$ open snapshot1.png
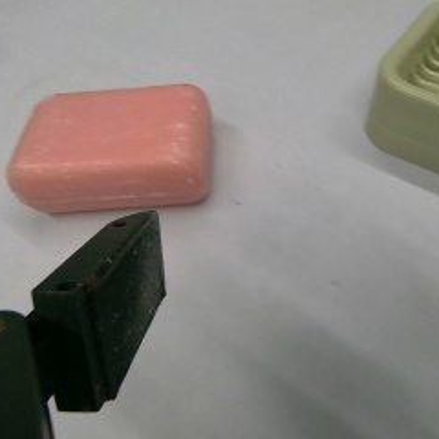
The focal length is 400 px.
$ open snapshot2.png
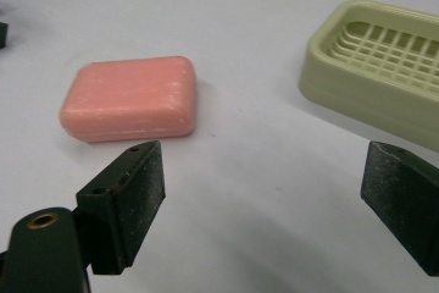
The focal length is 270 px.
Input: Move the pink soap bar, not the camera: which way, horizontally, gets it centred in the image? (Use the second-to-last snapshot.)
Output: right
